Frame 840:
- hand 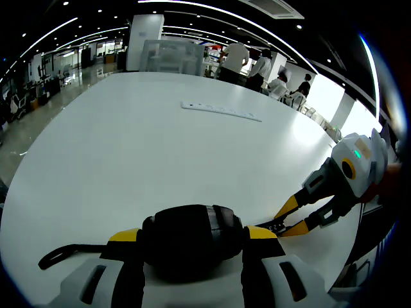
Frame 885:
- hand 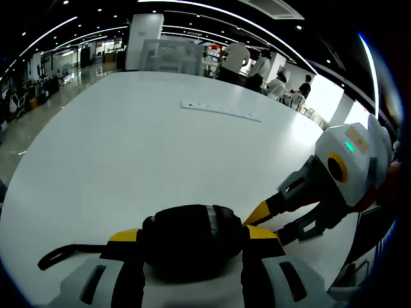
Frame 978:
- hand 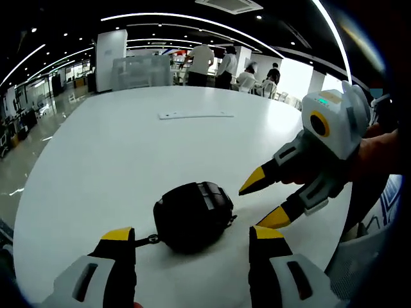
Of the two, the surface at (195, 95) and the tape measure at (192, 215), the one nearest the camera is the tape measure at (192, 215).
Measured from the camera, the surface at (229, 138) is 361 millimetres away.
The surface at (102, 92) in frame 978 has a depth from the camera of 3487 millimetres.
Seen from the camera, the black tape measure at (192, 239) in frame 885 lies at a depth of 71 millimetres.
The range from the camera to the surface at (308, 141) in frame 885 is 452 millimetres.
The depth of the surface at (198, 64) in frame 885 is 796 millimetres.
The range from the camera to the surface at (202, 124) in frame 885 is 314 millimetres.
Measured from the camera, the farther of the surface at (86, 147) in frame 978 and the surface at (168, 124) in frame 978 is the surface at (168, 124) in frame 978.
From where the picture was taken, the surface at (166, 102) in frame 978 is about 520 millimetres away.
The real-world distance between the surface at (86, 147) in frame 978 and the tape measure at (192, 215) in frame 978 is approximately 337 millimetres.
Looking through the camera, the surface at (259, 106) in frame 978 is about 720 millimetres away.
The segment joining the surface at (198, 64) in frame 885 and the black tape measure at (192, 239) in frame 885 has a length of 1047 millimetres.
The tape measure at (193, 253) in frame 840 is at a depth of 70 millimetres.
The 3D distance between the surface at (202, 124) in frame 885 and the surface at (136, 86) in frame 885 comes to 351 millimetres.
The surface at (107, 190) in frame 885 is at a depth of 157 millimetres.
